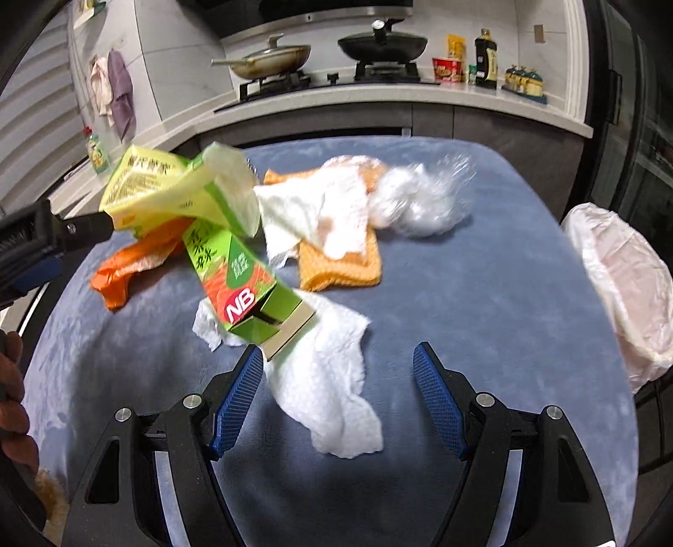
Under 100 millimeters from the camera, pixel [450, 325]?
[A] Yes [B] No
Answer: B
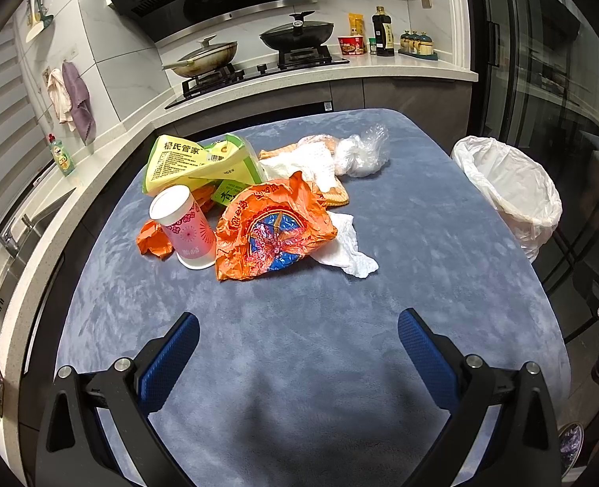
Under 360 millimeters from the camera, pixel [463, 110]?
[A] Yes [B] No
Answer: B
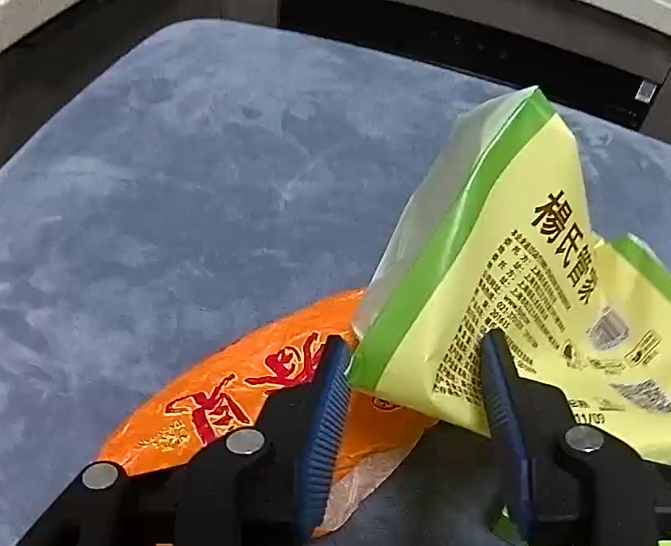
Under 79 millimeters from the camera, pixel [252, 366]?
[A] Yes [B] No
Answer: B
